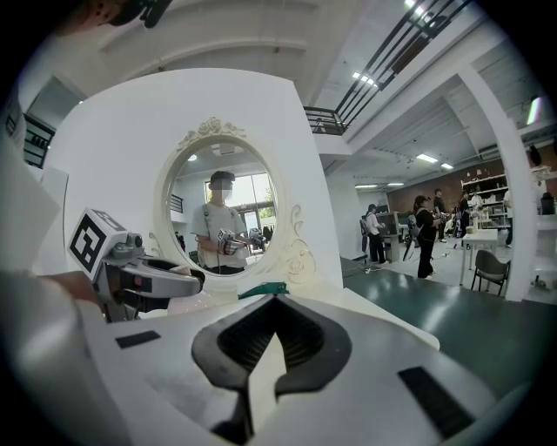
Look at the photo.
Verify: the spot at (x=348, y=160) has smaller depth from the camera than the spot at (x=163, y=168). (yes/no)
no
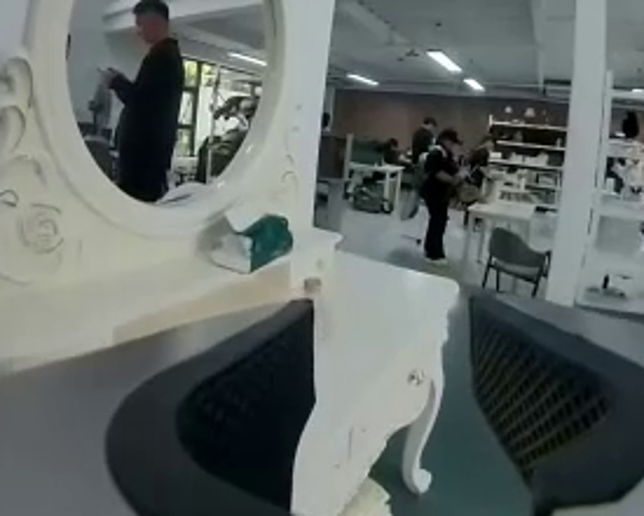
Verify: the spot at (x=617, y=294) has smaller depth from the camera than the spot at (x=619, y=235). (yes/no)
no
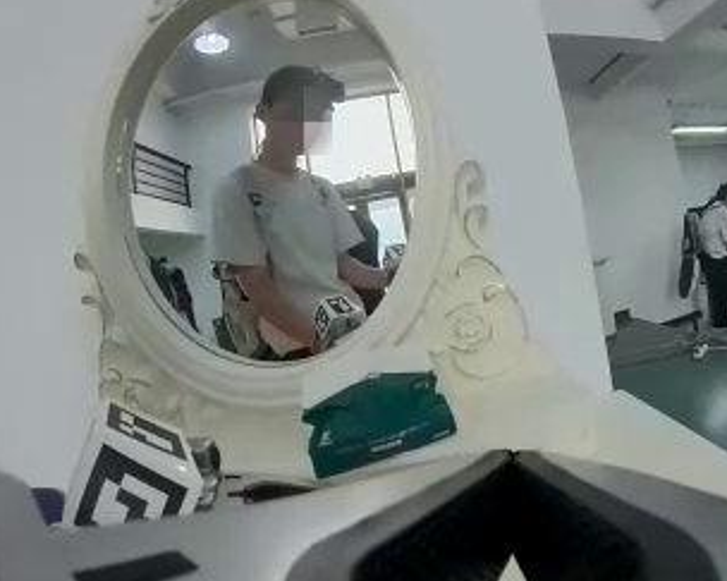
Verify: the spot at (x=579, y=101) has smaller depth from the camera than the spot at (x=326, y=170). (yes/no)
no
